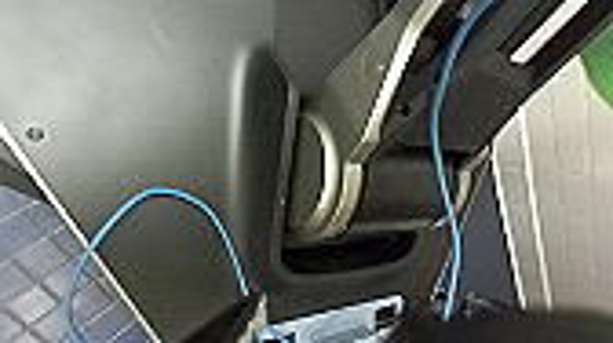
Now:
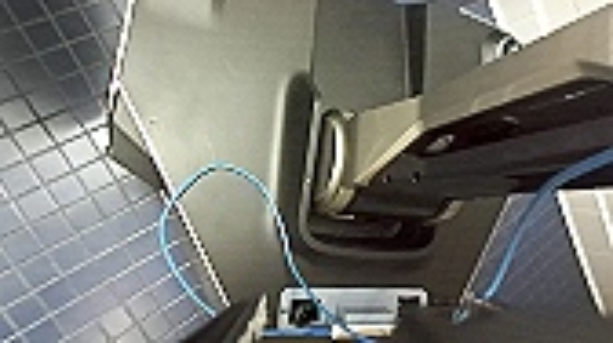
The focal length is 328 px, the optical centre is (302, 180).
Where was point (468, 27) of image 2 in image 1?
out of view
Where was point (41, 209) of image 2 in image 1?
out of view
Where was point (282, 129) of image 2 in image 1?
[241, 127]
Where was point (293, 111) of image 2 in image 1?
[256, 101]
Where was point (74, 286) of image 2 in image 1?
out of view
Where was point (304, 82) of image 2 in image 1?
[269, 58]
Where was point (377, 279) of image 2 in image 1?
[355, 296]
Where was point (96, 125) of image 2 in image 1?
out of view
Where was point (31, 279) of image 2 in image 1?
out of view
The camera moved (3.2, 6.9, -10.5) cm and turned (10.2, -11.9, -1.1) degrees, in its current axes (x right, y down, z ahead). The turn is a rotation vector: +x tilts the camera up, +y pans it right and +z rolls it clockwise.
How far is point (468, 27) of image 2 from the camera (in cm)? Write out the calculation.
In image 1: out of view, so can't triangulate
Estimated depth: about 55.6 cm
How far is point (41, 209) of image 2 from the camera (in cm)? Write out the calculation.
In image 1: out of view, so can't triangulate
Estimated depth: about 60.2 cm
